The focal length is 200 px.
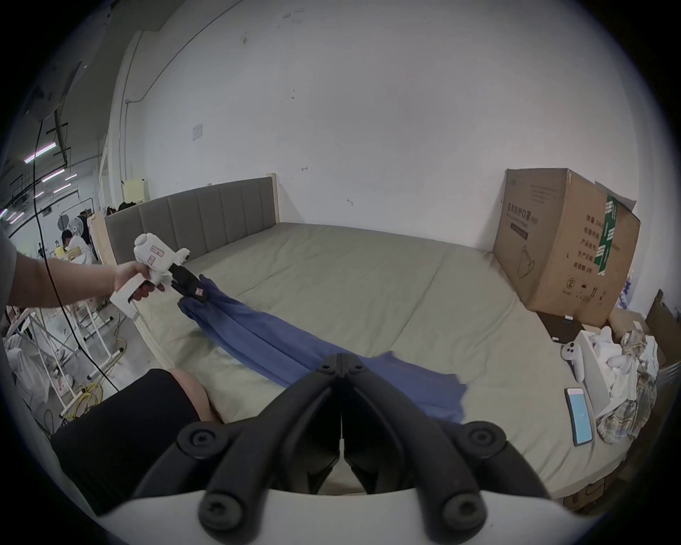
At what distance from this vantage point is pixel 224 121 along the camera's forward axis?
1.30 m

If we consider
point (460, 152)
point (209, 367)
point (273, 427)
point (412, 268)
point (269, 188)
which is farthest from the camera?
point (269, 188)

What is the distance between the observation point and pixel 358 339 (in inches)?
17.58

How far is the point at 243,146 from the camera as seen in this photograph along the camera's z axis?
1355 mm

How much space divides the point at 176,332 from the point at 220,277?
0.32 m

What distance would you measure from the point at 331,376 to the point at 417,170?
1.21 meters

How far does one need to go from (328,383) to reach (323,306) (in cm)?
47.9

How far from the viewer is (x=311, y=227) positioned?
132.0 centimetres

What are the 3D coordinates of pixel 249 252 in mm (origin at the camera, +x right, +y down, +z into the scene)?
(-448, -98, 926)

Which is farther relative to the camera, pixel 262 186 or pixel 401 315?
pixel 262 186

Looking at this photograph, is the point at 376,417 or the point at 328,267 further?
the point at 328,267

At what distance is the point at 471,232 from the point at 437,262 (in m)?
0.45

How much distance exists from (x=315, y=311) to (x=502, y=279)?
0.79 metres

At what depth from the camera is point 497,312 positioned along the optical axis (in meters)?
0.50

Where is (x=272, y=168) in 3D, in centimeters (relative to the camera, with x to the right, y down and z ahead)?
(-51.5, -79.5, 135.5)

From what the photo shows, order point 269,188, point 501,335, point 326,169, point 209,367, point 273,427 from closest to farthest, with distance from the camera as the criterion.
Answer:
1. point 273,427
2. point 209,367
3. point 501,335
4. point 326,169
5. point 269,188

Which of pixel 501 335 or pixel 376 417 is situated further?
pixel 501 335

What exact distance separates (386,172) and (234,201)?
930mm

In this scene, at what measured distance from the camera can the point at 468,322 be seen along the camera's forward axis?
47.6 cm

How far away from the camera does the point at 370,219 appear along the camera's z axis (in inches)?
49.29

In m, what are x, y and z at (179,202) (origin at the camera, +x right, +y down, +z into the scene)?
(-0.789, -0.344, 0.741)

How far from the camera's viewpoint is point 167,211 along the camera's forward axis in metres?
0.69

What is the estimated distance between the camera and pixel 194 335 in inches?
16.80
